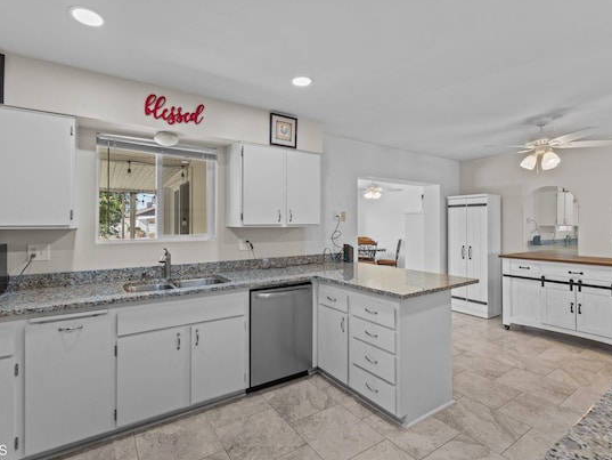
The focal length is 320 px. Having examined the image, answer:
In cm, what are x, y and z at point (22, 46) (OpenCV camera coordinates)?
(-179, -116, 193)

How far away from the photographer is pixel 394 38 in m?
1.98

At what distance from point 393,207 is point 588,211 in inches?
205

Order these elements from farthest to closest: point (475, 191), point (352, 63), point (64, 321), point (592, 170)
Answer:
point (475, 191)
point (592, 170)
point (352, 63)
point (64, 321)

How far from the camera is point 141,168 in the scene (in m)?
2.81

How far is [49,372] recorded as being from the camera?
1.81 metres

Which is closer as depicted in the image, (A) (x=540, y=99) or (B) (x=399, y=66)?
(B) (x=399, y=66)

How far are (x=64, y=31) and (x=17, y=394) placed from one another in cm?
210

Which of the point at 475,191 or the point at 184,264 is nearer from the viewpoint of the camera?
the point at 184,264

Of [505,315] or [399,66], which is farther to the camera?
[505,315]

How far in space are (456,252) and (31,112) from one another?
5.32 meters

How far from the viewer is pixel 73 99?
218 cm

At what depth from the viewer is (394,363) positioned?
2252 mm

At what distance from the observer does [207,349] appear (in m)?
2.37

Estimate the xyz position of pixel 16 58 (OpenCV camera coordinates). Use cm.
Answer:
(-190, -112, 201)

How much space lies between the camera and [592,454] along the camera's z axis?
0.66 metres

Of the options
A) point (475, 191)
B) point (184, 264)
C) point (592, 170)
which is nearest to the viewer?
point (184, 264)

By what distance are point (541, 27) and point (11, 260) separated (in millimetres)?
3700

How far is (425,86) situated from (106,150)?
269 cm

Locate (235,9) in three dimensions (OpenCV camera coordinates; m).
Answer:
(-0.38, -1.17, 1.68)

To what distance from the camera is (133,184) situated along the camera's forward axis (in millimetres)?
2758

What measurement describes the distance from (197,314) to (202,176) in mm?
1428

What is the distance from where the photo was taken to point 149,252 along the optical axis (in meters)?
2.76
